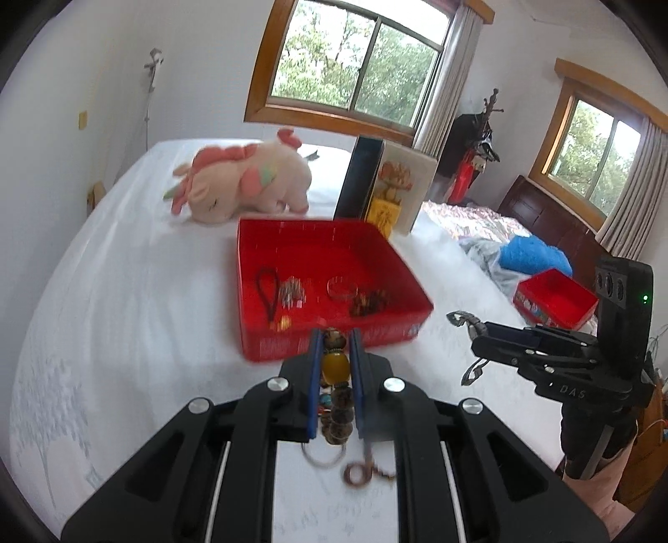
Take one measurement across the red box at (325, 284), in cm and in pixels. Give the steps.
Physical span ≈ 26.7 cm
Opposite edges: (238, 290), (415, 279)
Apparent span = √((415 − 238)² + (290 − 279)²) = 177 px
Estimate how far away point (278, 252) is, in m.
0.451
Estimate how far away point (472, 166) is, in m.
2.130
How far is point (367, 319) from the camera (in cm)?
28.9
